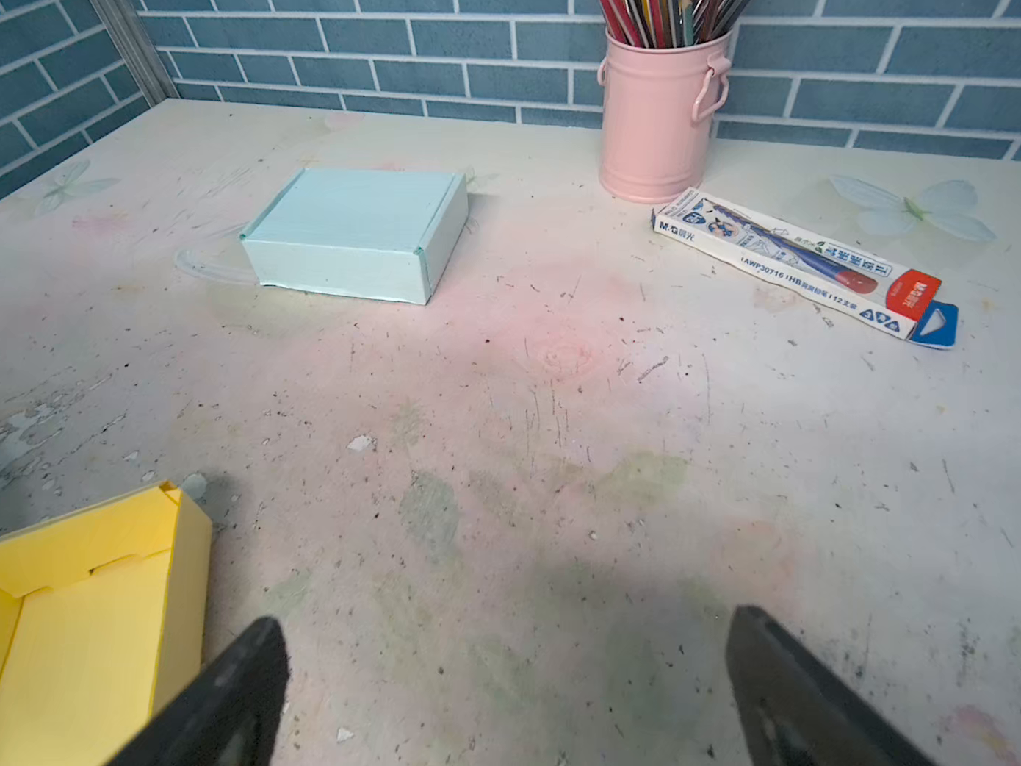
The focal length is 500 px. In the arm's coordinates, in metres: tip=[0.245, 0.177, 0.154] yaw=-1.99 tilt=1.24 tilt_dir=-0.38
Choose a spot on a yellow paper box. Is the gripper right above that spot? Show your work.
Yellow paper box: pixel (1, 664)
Where the gripper would land: (538, 758)
Gap right in the image ≈ -0.258 m
Gap up in the image ≈ 0.039 m
Image right, in the arm's axes = (cos(yaw), sin(yaw)) = (cos(-1.99), sin(-1.99)) = (-0.407, -0.913)
Image up, in the arm's axes = (-sin(yaw), cos(yaw)) = (0.913, -0.407)
Move = gap right × image right + gap up × image up = -0.258 × (-0.407, -0.913) + 0.039 × (0.913, -0.407) = (0.141, 0.220) m
Goal = tip + move = (0.245, 0.177) + (0.141, 0.220) = (0.386, 0.397) m
Length of the move = √(0.141² + 0.220²) = 0.261 m
Lined up (within 0.02 m)? 0.261 ≥ 0.02, so no
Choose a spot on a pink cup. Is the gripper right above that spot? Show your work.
Pink cup: pixel (662, 85)
Where the gripper would land: (538, 758)
Gap right in the image ≈ 0.120 m
Gap up in the image ≈ 0.359 m
Image right, in the arm's axes = (cos(yaw), sin(yaw)) = (cos(-1.99), sin(-1.99)) = (-0.407, -0.913)
Image up, in the arm's axes = (-sin(yaw), cos(yaw)) = (0.913, -0.407)
Move = gap right × image right + gap up × image up = 0.120 × (-0.407, -0.913) + 0.359 × (0.913, -0.407) = (0.279, -0.256) m
Goal = tip + move = (0.245, 0.177) + (0.279, -0.256) = (0.524, -0.079) m
Length of the move = √(0.279² + (-0.256)²) = 0.379 m
Lined up (within 0.02 m)? 0.379 ≥ 0.02, so no
